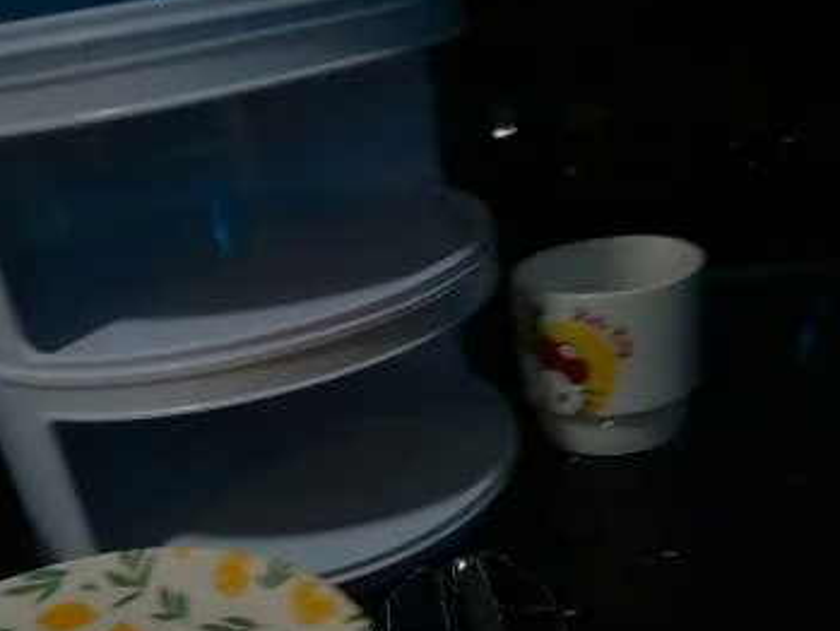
1. From which side should air be blown at the white cup to move it toward the photo's middle, right or left?
right
2. Pulling the white cup toward the side edge of the photo it's closest to: right or left?
right
